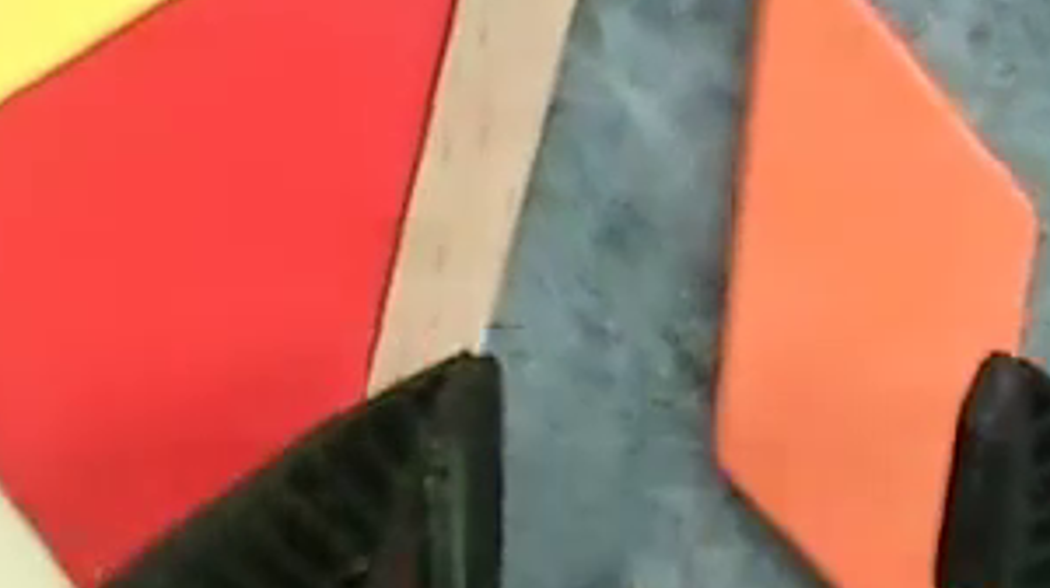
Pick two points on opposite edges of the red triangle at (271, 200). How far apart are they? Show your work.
Actual size ≈ 3.3 cm
Opposite edges: (148, 15), (369, 347)
Size in pixels = √((369 - 148)² + (347 - 15)²) = 399 px
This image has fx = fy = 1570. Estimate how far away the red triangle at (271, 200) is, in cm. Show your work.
Depth = focal length × actual size / size in pixels = 1570 × 3.3 / 399 = 13.0 cm
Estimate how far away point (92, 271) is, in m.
0.13
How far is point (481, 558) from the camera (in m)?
0.12
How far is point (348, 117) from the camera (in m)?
0.13
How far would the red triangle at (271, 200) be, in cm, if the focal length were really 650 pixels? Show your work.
Depth = focal length × actual size / size in pixels = 650 × 3.3 / 399 = 5.4 cm
